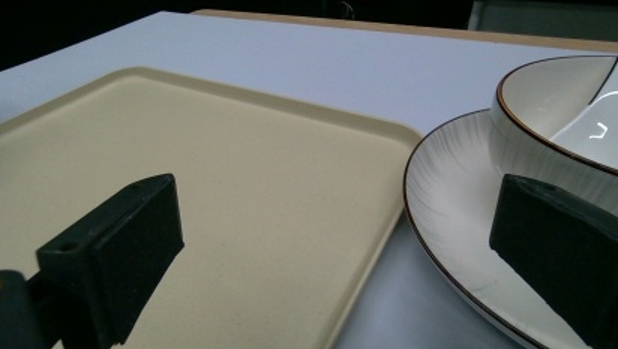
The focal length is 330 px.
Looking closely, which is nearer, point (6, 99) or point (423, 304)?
point (423, 304)

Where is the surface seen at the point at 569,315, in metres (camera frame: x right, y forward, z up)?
(0.056, 0.071, -0.030)

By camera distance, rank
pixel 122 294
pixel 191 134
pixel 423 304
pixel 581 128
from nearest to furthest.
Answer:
pixel 122 294 → pixel 423 304 → pixel 581 128 → pixel 191 134

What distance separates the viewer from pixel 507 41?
43.2cm

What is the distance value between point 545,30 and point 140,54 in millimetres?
1568

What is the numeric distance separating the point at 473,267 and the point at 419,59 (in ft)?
0.90

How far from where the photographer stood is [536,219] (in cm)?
7.8

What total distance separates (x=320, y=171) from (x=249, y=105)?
0.12 meters

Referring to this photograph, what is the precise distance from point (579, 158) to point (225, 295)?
164 millimetres

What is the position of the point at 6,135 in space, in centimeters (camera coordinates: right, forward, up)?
(-29.6, 31.4, 3.8)

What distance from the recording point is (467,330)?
0.477 ft

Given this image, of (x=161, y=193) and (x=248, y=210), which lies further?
(x=248, y=210)

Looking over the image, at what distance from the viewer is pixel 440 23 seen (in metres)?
1.59

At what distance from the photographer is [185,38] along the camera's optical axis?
492mm

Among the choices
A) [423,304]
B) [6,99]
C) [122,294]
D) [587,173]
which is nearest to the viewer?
[122,294]

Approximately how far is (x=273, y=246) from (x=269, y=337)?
5.2 cm

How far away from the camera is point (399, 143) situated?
9.77 inches

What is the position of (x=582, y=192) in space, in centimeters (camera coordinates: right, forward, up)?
(10.0, 12.0, -0.7)

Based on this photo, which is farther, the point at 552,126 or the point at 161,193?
the point at 552,126

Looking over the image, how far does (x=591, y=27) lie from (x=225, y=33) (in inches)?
58.46

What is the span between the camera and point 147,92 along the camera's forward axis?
14.12 inches

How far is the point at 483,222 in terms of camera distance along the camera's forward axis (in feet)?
0.60

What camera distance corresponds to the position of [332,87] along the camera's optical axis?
334 millimetres
